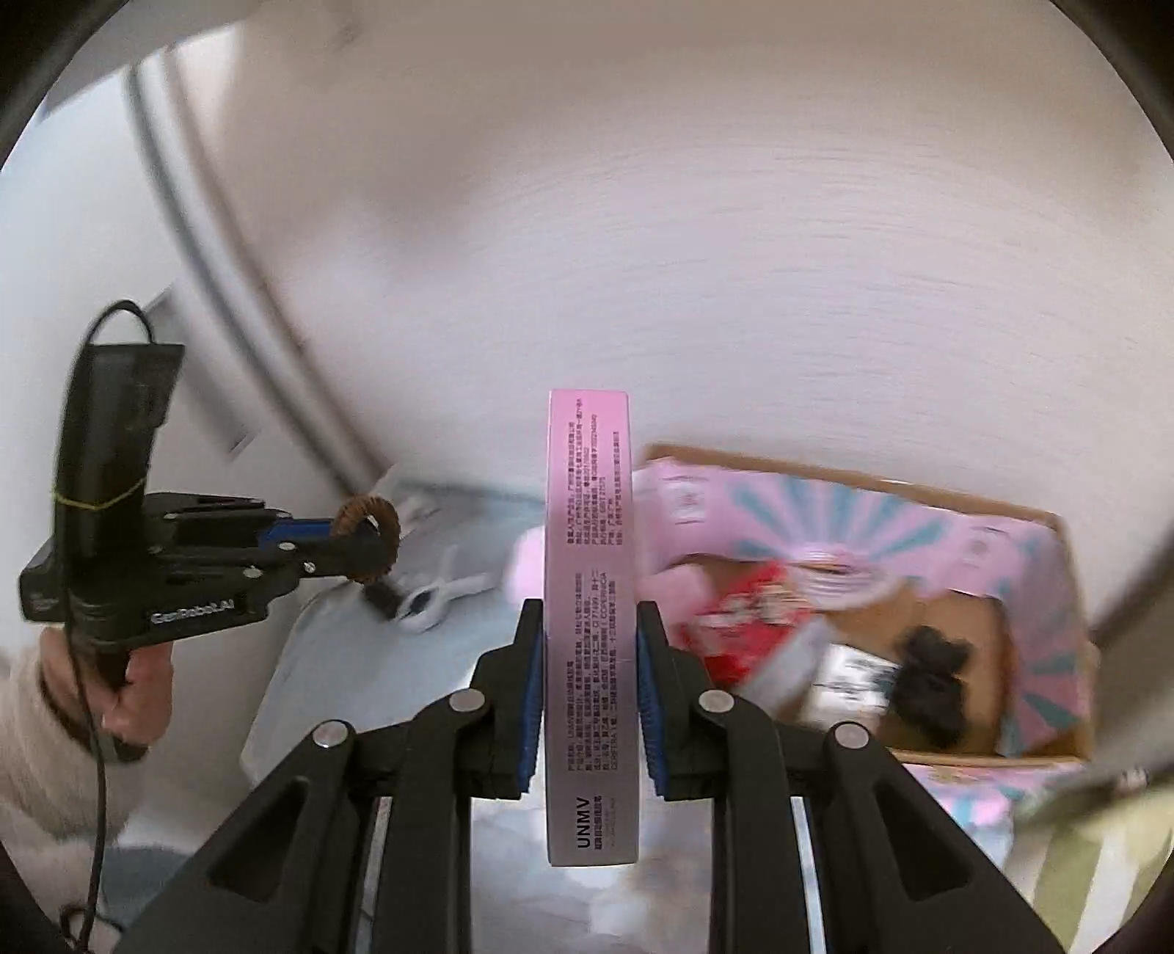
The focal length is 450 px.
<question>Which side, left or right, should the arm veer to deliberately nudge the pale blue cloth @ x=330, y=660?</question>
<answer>Left</answer>
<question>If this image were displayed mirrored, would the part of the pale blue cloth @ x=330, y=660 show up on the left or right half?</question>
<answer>Right</answer>
